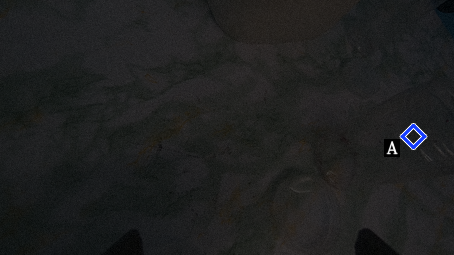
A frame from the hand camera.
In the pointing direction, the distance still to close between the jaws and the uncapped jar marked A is 71 mm.
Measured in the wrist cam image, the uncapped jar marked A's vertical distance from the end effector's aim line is 6 mm up.
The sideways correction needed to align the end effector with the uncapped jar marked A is 119 mm right.
